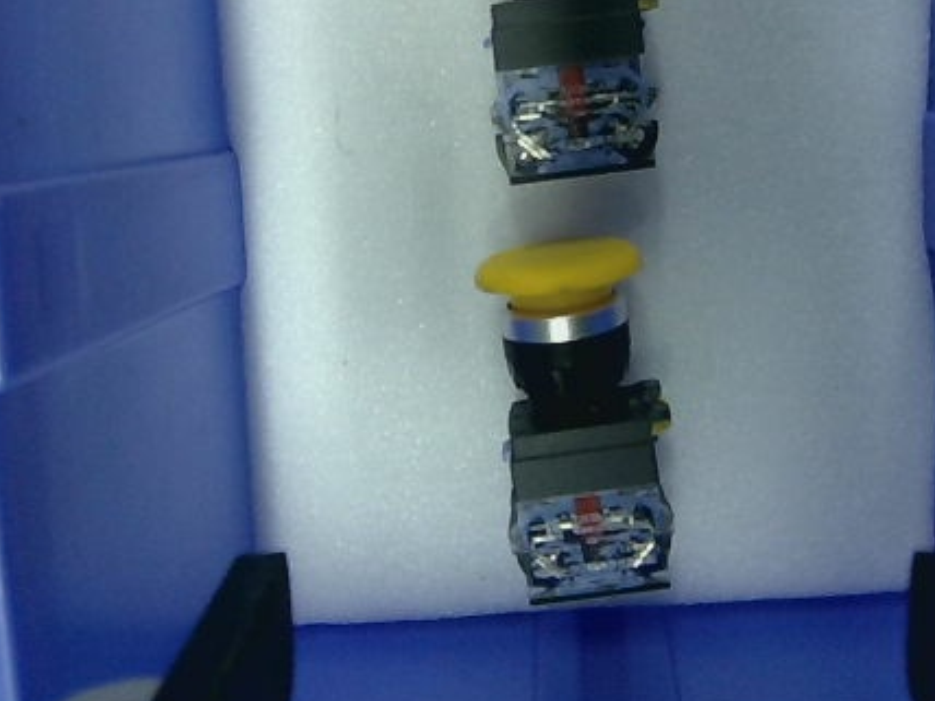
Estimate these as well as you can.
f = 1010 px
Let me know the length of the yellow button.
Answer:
3.7 cm
